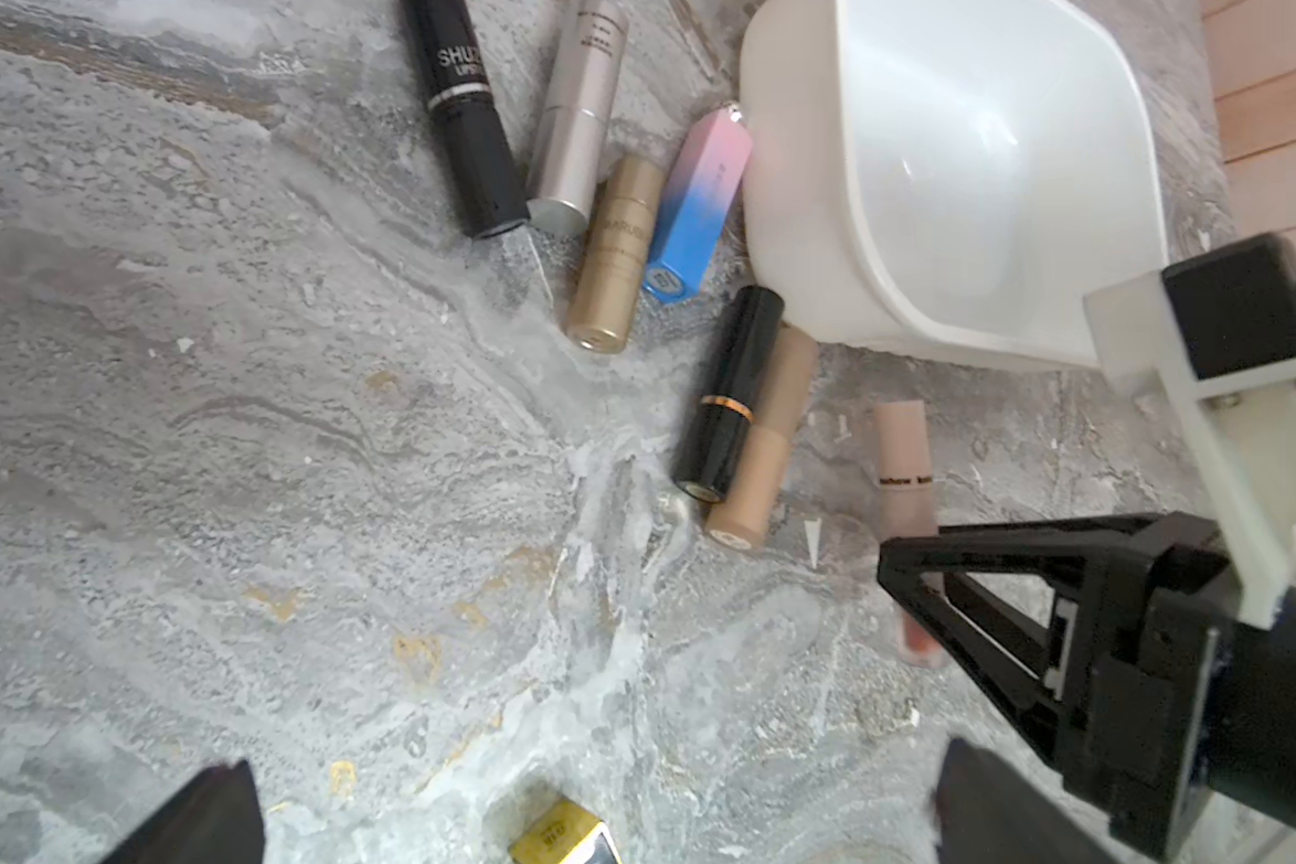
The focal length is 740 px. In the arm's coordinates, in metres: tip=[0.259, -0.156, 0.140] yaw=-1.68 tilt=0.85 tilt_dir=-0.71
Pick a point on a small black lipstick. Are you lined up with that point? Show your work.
Small black lipstick: pixel (449, 54)
Spot straight below the gripper: (343, 653)
Offset right in the image ≈ 0.015 m
Offset up in the image ≈ 0.159 m
Image right, in the arm's axes = (cos(yaw), sin(yaw)) = (cos(-1.68), sin(-1.68)) = (-0.109, -0.994)
Image up, in the arm's axes = (-sin(yaw), cos(yaw)) = (0.994, -0.109)
Move = offset right × image right + offset up × image up = 0.015 × (-0.109, -0.994) + 0.159 × (0.994, -0.109) = (0.156, -0.032) m
Goal = tip + move = (0.259, -0.156) + (0.156, -0.032) = (0.415, -0.188) m
Length of the move = √(0.156² + (-0.032)²) = 0.159 m
Lined up (within 0.02 m)? 0.159 ≥ 0.02, so no
